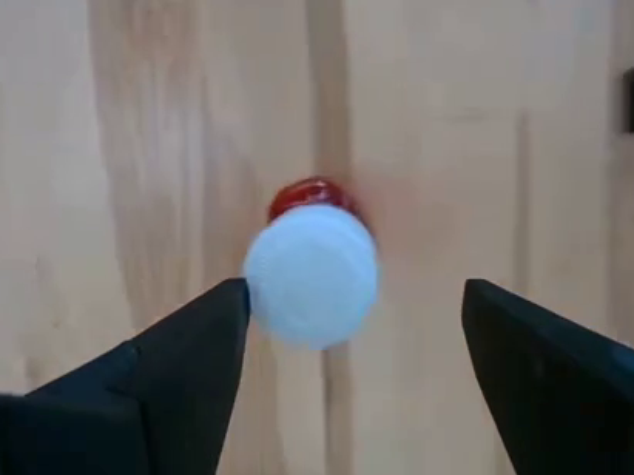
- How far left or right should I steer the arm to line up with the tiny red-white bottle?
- Left: 0.4 in
